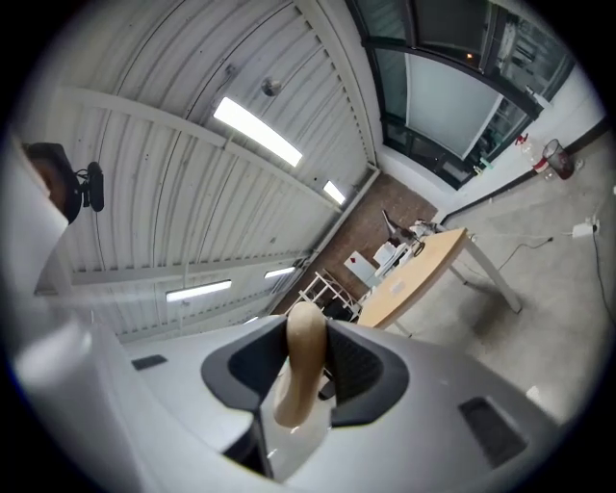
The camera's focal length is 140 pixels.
Query: Pick the farther one: the surface at (225, 199) or the surface at (195, 309).
Result: the surface at (195, 309)
Query: Pick the farther one: the surface at (277, 278) or the surface at (230, 132).
Result: the surface at (277, 278)
Query: Pick the farther one: the surface at (238, 200) or the surface at (218, 256).
Result: the surface at (218, 256)
Query: How far into the scene is the surface at (355, 200), counting from the camera?
Result: 4.40 m
Query: What is the direct line distance between the surface at (230, 132) and the surface at (277, 278)?
Result: 4.67 m
Query: Can you estimate how far the surface at (225, 199) is from the surface at (355, 200)?
Result: 3.80 m
